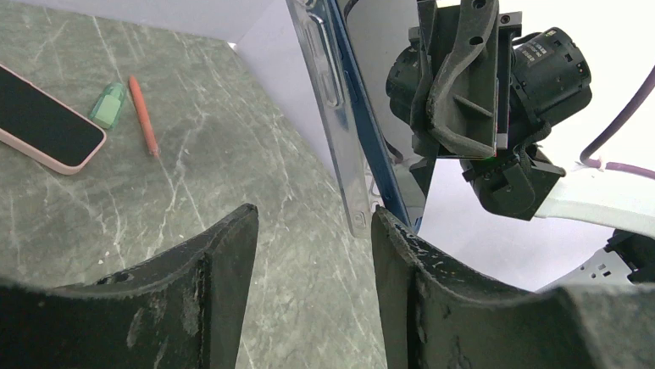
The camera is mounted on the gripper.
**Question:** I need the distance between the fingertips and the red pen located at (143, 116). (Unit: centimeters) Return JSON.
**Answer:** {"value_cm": 41.0}

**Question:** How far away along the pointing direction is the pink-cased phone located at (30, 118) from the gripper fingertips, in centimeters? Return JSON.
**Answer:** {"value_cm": 17.5}

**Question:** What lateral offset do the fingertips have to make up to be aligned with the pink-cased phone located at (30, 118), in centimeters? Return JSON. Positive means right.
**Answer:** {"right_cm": -28.6}

